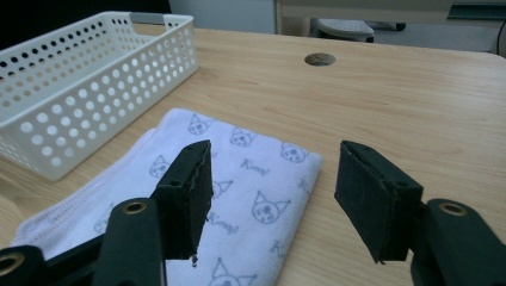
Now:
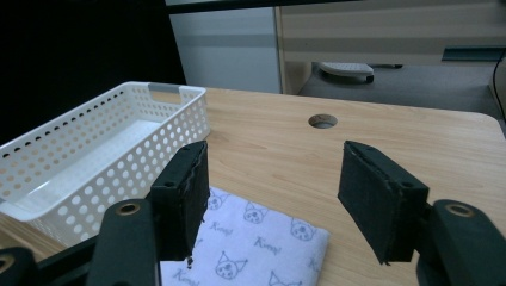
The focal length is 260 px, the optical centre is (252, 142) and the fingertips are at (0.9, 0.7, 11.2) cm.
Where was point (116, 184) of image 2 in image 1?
[90, 107]
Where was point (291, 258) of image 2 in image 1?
[280, 179]
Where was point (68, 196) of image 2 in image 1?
[31, 110]
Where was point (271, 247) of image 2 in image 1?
[259, 168]
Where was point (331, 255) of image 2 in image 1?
[322, 181]
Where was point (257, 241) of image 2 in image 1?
[243, 163]
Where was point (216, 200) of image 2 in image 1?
[201, 126]
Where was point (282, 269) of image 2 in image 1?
[269, 189]
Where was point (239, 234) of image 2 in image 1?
[224, 156]
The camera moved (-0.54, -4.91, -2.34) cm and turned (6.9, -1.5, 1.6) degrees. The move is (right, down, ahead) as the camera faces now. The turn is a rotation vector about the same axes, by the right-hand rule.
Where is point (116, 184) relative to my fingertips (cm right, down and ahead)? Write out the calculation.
Match in image 1: (90, 107)
Lens distortion: small
Corrected for the turn = (90, 107) rotated by (-6.9, 1.5, -1.6) degrees = (100, 143)
Disparity in y = 143 - 184 = -41 px
Pixels from centre = 143 - 142 = 1 px
Depth = (focal length * move down - pixels from centre * move ahead) / disparity = (260 * (-4.91) - 1 * (-2.34)) / (-41) = (-1276.6 - (-2.34)) / (-41) = -1274.26 / (-41) = 31.1 cm
Right of the camera = (x - centre x) * depth / focal length = (116 - 252) * 31.1 / 260 = -16.3 cm
Down from the camera = (y - centre y) * depth / focal length = (184 - 142) * 31.1 / 260 = 5.0 cm
From the fingertips = (right, down, depth) - fingertips = (-16.3, 5.0, 31.1) - (0.9, 0.7, 11.2) = (-17.2, 4.3, 19.9) cm
Between the fingers? no
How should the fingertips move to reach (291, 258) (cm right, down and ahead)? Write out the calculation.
Match in image 1: (280, 179)
Lens distortion: small
Corrected for the turn = (280, 179) rotated by (-6.9, 1.5, -1.6) degrees = (289, 211)
Disparity in y = 211 - 258 = -47 px
Pixels from centre = 211 - 142 = 69 px
Depth = (focal length * move down - pixels from centre * move ahead) / disparity = (260 * (-4.91) - 69 * (-2.34)) / (-47) = (-1276.6 - (-161.46)) / (-47) = -1115.14 / (-47) = 23.7 cm
Right of the camera = (x - centre x) * depth / focal length = (291 - 252) * 23.7 / 260 = 3.6 cm
Down from the camera = (y - centre y) * depth / focal length = (258 - 142) * 23.7 / 260 = 10.6 cm
From the fingertips = (right, down, depth) - fingertips = (3.6, 10.6, 23.7) - (0.9, 0.7, 11.2) = (2.7, 9.9, 12.5) cm
Between the fingers? no
